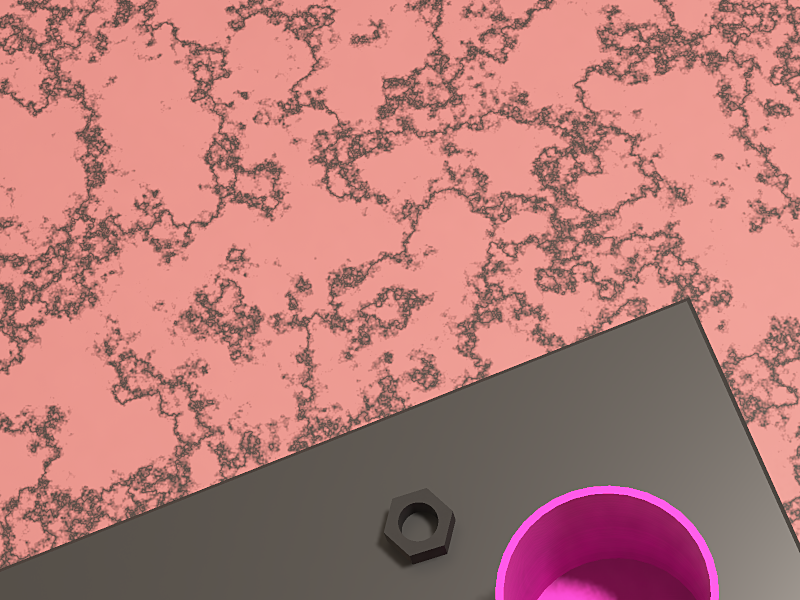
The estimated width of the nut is 1.1in.
